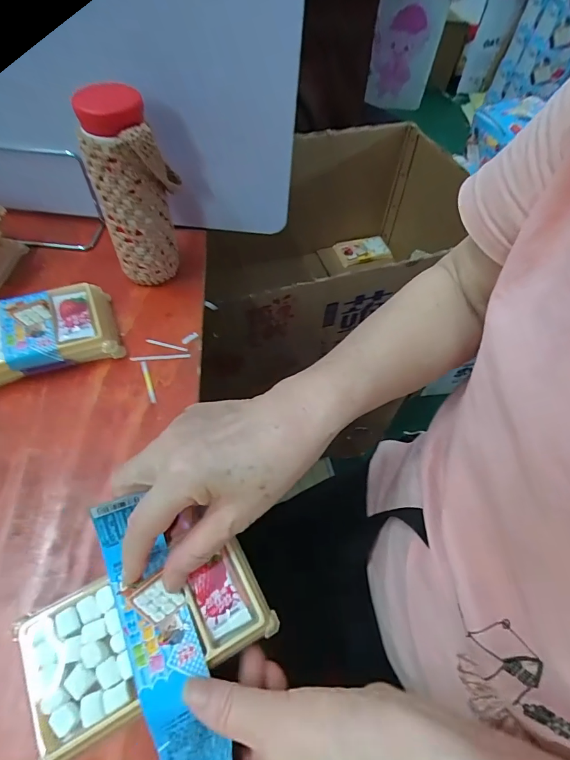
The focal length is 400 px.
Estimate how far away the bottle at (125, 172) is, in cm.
34.7
